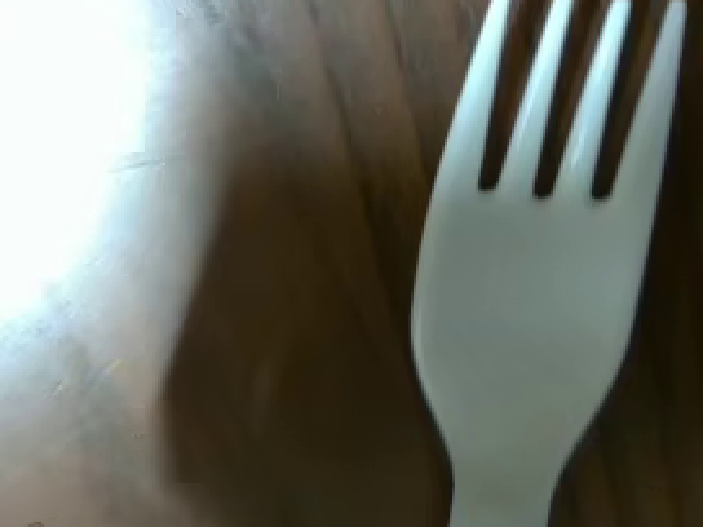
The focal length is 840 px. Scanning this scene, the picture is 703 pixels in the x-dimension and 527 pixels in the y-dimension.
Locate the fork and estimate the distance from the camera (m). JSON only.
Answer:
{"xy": [518, 362], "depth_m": 0.103}

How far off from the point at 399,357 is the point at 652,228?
0.04 metres

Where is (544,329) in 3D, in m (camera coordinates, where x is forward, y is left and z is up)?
(0.101, -0.024, -0.008)

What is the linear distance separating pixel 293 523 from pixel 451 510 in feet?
0.07

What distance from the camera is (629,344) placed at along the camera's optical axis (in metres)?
0.10

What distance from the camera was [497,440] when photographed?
0.351ft

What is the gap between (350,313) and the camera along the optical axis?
103 millimetres

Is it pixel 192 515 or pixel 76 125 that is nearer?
pixel 76 125

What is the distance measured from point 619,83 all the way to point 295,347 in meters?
0.05

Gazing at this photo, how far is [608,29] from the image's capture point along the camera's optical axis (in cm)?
8.6

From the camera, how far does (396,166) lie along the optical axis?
0.311 ft

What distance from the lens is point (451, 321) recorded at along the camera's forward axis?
102mm

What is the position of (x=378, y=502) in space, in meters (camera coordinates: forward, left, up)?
(0.115, -0.004, -0.033)

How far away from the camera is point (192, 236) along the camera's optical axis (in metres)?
0.10

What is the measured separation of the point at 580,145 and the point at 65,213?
0.06 meters

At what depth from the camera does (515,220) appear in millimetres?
96

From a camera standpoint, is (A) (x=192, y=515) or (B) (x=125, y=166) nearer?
(B) (x=125, y=166)
